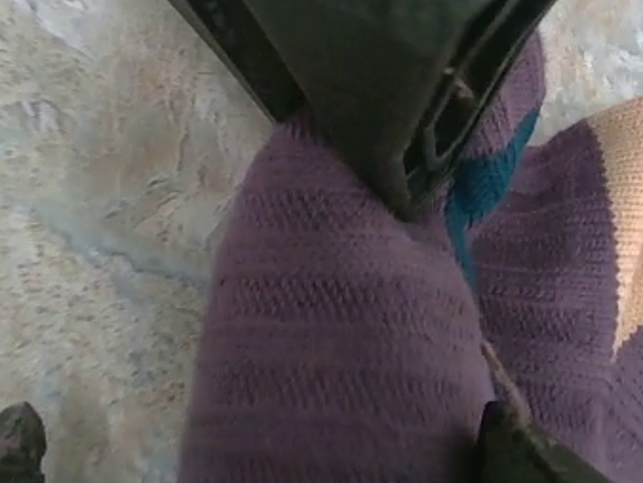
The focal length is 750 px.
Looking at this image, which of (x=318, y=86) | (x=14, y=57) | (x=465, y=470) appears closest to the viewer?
(x=318, y=86)

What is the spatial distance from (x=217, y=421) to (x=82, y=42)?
0.226 feet

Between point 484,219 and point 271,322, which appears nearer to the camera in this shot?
point 271,322

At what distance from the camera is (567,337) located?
0.130 m

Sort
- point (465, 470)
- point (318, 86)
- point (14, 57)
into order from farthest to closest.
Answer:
point (14, 57)
point (465, 470)
point (318, 86)

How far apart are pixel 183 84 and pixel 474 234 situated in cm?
5.9

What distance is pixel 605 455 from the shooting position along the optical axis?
0.437ft

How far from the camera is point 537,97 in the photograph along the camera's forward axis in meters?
0.128

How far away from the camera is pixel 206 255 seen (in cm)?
12.7

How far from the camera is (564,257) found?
0.134m

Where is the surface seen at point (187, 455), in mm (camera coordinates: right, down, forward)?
(-19, 29, 104)

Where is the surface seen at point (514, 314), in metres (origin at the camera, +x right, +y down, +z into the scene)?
(0.033, 0.012, 0.133)

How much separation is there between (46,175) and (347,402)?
0.199 ft

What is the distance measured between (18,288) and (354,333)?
0.053m

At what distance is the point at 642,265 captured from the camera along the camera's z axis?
0.137 meters

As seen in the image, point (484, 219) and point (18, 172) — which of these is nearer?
point (18, 172)

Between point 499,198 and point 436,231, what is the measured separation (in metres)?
0.030

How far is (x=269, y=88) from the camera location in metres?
0.099

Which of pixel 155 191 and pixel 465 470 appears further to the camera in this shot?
pixel 155 191

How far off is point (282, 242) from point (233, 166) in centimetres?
3.6

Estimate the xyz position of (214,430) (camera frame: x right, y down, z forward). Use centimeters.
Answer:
(-1.4, 2.5, 10.0)

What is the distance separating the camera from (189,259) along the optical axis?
0.411 feet

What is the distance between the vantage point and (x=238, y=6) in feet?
0.270
